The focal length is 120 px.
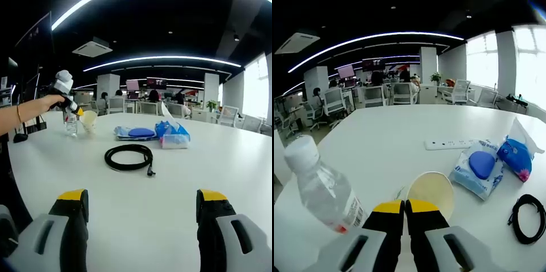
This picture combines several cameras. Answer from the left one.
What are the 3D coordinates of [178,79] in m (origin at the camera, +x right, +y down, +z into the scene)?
(2.099, -2.870, 5.271)

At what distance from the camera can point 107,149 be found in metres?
0.37

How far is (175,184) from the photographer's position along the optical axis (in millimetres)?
215

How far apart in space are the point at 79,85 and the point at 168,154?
6.34m

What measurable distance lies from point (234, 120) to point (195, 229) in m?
3.06

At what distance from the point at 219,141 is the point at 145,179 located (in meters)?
0.45

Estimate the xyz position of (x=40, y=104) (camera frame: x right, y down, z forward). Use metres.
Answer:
(-0.290, -0.097, 0.268)

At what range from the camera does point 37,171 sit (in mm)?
217

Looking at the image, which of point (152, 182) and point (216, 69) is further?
point (216, 69)

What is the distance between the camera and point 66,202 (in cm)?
7.2

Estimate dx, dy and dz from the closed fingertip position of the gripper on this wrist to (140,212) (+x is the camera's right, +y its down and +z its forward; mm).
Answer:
(-8, 56, 25)

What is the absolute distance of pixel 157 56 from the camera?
3726mm

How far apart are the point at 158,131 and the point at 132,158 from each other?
175 mm

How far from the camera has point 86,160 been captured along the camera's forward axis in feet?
0.98

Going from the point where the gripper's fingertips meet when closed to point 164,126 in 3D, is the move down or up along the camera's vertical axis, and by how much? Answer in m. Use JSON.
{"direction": "up", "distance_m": 0.096}

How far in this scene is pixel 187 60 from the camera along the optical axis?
398.4cm

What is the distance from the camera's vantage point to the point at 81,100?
197.68 inches

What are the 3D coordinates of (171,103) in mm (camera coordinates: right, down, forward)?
(877, -799, 2821)

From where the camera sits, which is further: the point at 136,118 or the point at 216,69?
the point at 216,69

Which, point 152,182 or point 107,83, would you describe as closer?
point 152,182

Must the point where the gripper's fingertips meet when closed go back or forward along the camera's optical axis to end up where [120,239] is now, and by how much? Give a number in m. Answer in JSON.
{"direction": "back", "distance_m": 0.021}

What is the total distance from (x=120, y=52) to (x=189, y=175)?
4.81 metres

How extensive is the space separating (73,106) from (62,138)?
0.607 feet

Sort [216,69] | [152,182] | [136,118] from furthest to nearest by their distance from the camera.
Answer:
1. [216,69]
2. [136,118]
3. [152,182]

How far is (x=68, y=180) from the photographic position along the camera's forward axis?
0.21 metres

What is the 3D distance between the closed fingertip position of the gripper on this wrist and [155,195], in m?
0.08

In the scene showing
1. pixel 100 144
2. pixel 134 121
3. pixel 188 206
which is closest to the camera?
pixel 188 206
